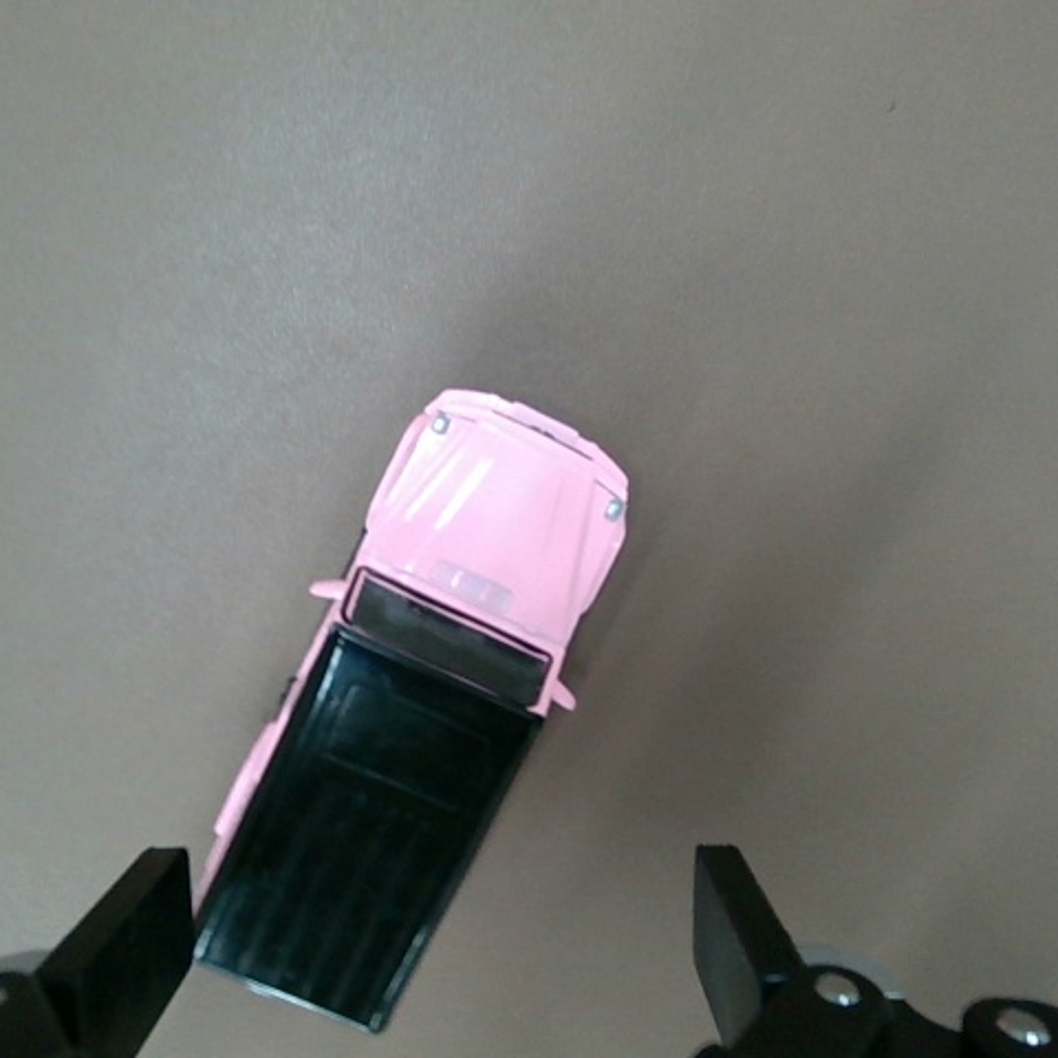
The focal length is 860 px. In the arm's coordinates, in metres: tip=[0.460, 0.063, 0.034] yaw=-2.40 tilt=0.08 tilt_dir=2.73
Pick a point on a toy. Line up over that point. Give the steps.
Toy: pixel (426, 752)
Spot straight below the gripper: (444, 861)
Gap right in the image ≈ -0.002 m
Gap up in the image ≈ 0.024 m
Image right, in the arm's axes = (cos(yaw), sin(yaw)) = (cos(-2.40), sin(-2.40)) = (-0.737, -0.675)
Image up, in the arm's axes = (-sin(yaw), cos(yaw)) = (0.675, -0.737)
Move = gap right * image right + gap up * image up = -0.002 * (-0.737, -0.675) + 0.024 * (0.675, -0.737) = (0.018, -0.016) m
New position = tip + move = (0.460, 0.063) + (0.018, -0.016) = (0.478, 0.047) m
Length of the move = sqrt(0.018^2 + (-0.016)^2) = 0.024 m
Lined up to begin with (within 0.02 m)? 0.024 >= 0.02, so no
